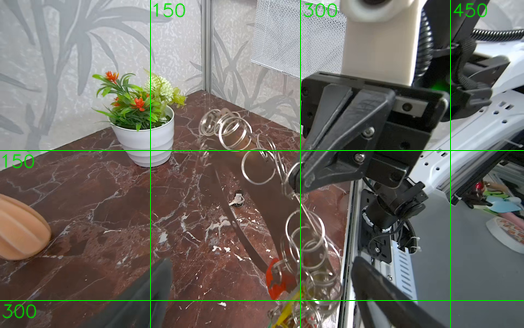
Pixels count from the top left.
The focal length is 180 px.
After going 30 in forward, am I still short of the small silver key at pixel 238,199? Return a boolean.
False
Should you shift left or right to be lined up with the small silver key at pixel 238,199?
Left
